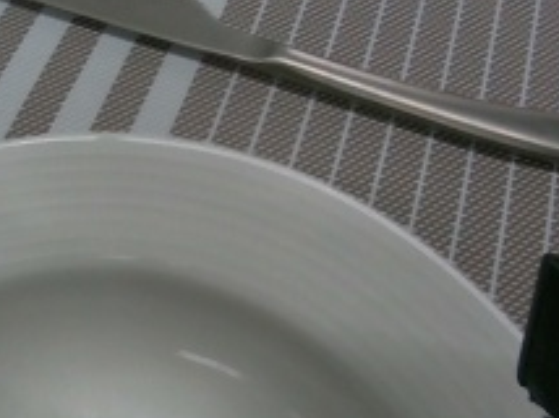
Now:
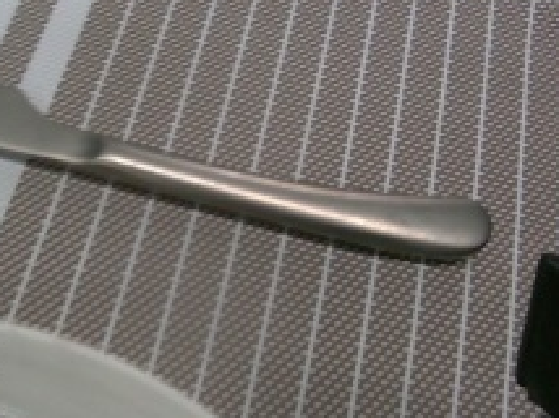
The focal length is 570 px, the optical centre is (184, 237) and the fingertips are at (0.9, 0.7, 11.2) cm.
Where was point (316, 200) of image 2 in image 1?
[460, 108]
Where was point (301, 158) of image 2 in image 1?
[444, 76]
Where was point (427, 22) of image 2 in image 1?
out of view
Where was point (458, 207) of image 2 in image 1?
out of view
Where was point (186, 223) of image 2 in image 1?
[343, 121]
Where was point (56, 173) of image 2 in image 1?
[227, 72]
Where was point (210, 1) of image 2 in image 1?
out of view
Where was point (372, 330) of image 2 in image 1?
[510, 223]
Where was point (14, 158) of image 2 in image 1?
[190, 56]
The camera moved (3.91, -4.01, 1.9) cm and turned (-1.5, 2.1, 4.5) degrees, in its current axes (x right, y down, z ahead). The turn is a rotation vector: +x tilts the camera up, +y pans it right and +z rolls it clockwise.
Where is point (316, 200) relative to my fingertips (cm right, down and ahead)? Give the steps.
Match in image 1: (460, 108)
Lens distortion: small
With the camera's turn undone = (460, 108) rotated by (1.5, -2.1, -4.5) degrees = (425, 74)
Parallax in y = 74 - 200 = -126 px
Pixels from centre = 74 - 237 = -163 px
Depth = (focal length · move down - pixels from centre · move ahead) / parallax = (570 · (-4.01) - (-163) · 1.9) / (-126) = (-2285.7 - (-309.7)) / (-126) = -1976 / (-126) = 15.7 cm
Right of the camera = (x - centre x) · depth / focal length = (316 - 184) · 15.7 / 570 = 3.6 cm
Down from the camera = (y - centre y) · depth / focal length = (200 - 237) · 15.7 / 570 = -1.0 cm
From the fingertips = (right, down, depth) - fingertips = (3.6, -1.0, 15.7) - (0.9, 0.7, 11.2) = (2.7, -1.7, 4.5) cm
Between the fingers? no
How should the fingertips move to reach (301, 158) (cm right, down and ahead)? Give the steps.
Match in image 1: (444, 76)
Lens distortion: small
With the camera's turn undone = (444, 76) rotated by (1.5, -2.1, -4.5) degrees = (407, 43)
Parallax in y = 43 - 158 = -115 px
Pixels from centre = 43 - 237 = -194 px
Depth = (focal length · move down - pixels from centre · move ahead) / parallax = (570 · (-4.01) - (-194) · 1.9) / (-115) = (-2285.7 - (-368.6)) / (-115) = -1917.1 / (-115) = 16.7 cm
Right of the camera = (x - centre x) · depth / focal length = (301 - 184) · 16.7 / 570 = 3.4 cm
Down from the camera = (y - centre y) · depth / focal length = (158 - 237) · 16.7 / 570 = -2.3 cm
From the fingertips = (right, down, depth) - fingertips = (3.4, -2.3, 16.7) - (0.9, 0.7, 11.2) = (2.5, -3.0, 5.5) cm
Between the fingers? no
